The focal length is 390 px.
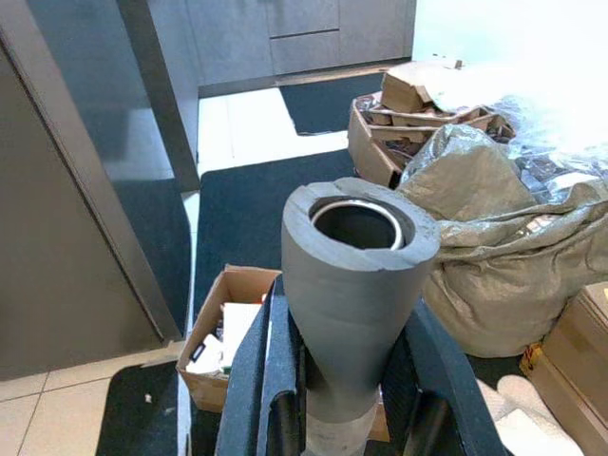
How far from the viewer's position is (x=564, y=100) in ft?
3.248

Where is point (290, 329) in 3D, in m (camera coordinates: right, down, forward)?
(-0.003, 0.021, 0.077)

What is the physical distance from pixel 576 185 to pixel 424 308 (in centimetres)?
86.6

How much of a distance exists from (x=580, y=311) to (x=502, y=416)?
0.297 m

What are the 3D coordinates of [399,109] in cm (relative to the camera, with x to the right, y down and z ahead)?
(30.3, -36.0, 121.8)

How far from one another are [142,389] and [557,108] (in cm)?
128.6

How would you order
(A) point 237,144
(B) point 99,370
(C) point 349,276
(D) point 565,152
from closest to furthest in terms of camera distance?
(C) point 349,276, (D) point 565,152, (B) point 99,370, (A) point 237,144

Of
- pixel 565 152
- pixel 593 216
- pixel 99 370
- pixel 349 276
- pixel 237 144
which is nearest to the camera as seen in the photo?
pixel 349 276

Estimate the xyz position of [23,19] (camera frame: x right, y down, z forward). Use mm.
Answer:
(-415, -301, 567)

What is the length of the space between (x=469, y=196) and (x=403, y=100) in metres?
0.484

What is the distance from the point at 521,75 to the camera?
1133mm

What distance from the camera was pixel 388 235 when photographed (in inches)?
2.94

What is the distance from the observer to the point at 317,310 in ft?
0.223

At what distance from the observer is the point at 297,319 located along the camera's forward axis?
0.240 ft

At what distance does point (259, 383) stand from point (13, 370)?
1.278 meters

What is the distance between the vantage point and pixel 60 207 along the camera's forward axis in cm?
75.9

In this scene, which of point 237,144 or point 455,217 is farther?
point 237,144

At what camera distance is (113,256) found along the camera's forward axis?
0.850m

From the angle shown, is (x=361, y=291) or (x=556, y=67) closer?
(x=361, y=291)

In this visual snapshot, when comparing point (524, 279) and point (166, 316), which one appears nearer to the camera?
point (524, 279)

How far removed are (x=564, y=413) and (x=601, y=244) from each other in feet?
1.194

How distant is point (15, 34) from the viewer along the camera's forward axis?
0.575 m

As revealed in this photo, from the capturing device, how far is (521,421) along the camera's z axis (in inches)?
32.63
